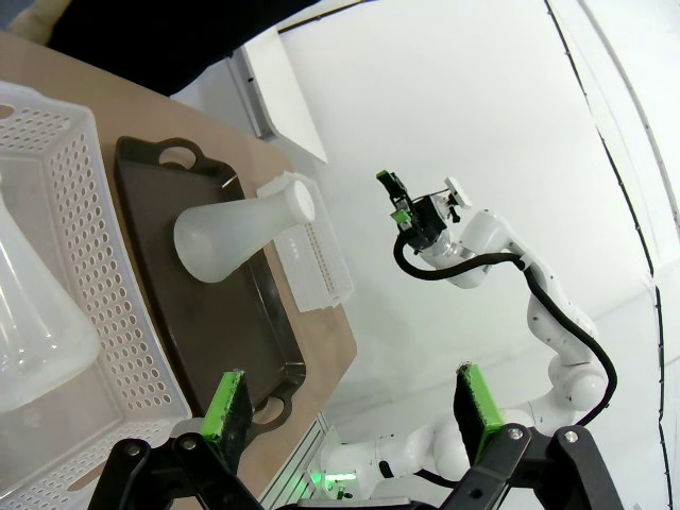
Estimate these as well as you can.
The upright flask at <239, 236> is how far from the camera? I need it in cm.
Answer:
around 44.4 centimeters
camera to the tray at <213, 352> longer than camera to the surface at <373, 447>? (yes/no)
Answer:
no
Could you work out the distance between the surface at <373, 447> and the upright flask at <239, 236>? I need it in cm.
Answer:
around 73.9 centimeters
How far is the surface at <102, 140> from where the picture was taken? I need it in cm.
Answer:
around 37.7 centimeters
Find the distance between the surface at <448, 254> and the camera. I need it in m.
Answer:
around 0.740 meters
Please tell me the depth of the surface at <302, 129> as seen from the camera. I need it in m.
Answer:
around 1.328 meters
